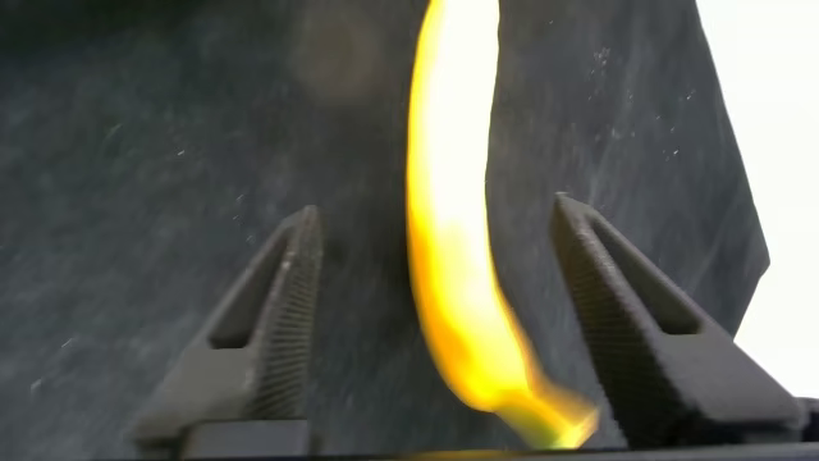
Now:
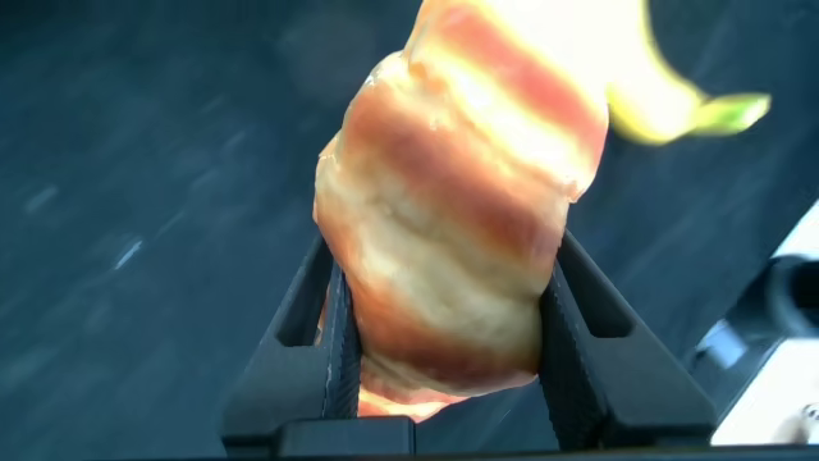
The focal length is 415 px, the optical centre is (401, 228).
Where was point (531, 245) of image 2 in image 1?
moved
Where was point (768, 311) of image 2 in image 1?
out of view
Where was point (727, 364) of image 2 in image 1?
out of view
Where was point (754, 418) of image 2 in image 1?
out of view
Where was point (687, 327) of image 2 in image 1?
out of view
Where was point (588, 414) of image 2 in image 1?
on the gripper
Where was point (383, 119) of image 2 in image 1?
moved
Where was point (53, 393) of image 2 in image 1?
out of view
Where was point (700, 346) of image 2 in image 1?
out of view
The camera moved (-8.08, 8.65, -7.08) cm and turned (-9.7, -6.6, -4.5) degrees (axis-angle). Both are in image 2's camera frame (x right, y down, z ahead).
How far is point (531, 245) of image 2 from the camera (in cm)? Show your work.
In image 1: it moved, so can't triangulate
Estimated depth ≈ 8.5 cm
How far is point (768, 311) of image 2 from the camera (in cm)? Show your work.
In image 1: out of view, so can't triangulate
Estimated depth ≈ 40.2 cm
